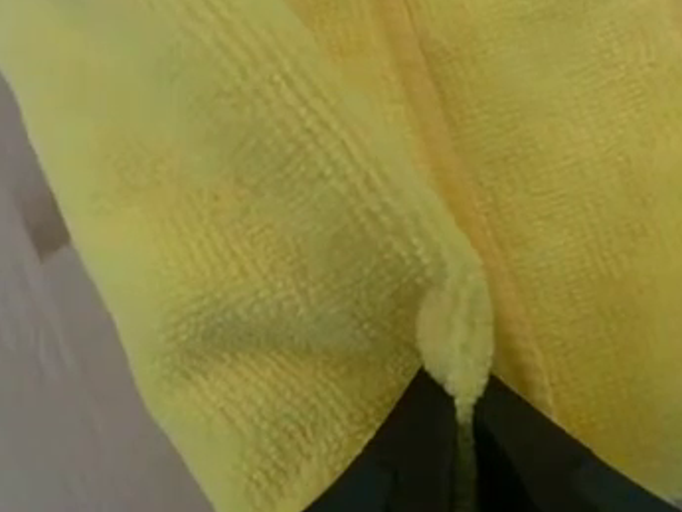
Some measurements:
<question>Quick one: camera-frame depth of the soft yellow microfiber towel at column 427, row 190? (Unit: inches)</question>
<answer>That's 3.9 inches.</answer>
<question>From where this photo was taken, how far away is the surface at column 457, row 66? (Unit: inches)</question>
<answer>It's about 4.6 inches away.</answer>
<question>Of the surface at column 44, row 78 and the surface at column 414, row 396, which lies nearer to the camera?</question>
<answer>The surface at column 414, row 396 is closest.</answer>
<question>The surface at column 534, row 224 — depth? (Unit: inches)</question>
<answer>Looks like 4.3 inches.</answer>
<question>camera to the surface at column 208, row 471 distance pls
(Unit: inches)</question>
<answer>Close to 4.1 inches.</answer>
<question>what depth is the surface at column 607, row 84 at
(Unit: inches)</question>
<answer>It's roughly 4.3 inches from the lens.</answer>
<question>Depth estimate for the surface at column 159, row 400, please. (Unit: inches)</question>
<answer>Approximately 4.2 inches.</answer>
